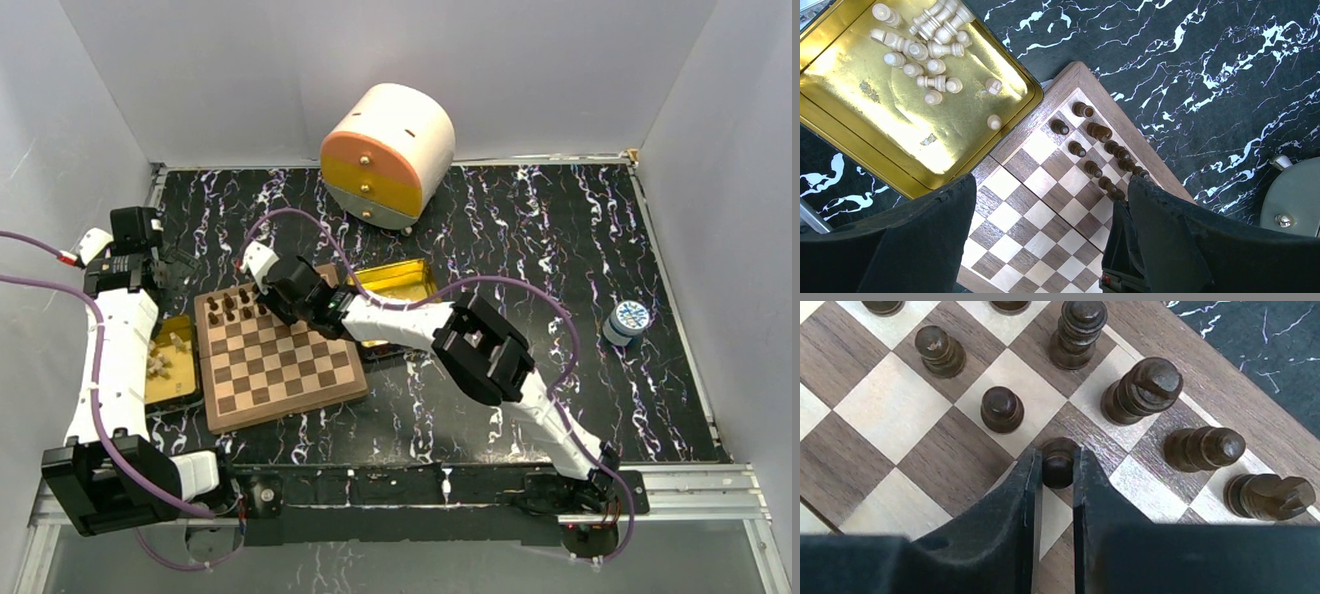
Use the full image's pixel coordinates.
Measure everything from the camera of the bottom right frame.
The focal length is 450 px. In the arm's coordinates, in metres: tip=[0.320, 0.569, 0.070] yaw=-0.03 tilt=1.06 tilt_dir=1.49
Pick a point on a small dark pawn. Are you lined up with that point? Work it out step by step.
Small dark pawn: pixel (1059, 455)
Spot straight below the gripper: (1058, 460)
Offset right in the picture ≈ 0.001 m
Offset up in the picture ≈ 0.002 m
Picture right, in the arm's axes = (cos(yaw), sin(yaw)) = (cos(-0.03), sin(-0.03)) = (1.000, -0.030)
Picture up, in the arm's axes = (-sin(yaw), cos(yaw)) = (0.030, 1.000)
Move = offset right × picture right + offset up × picture up = 0.001 × (1.000, -0.030) + 0.002 × (0.030, 1.000) = (0.001, 0.002) m
Target = tip + move = (0.320, 0.569) + (0.001, 0.002) = (0.321, 0.571) m
Distance to move = √(0.001² + 0.002²) = 0.002 m
Lined up (within 0.02 m)? 0.002 < 0.02, so yes
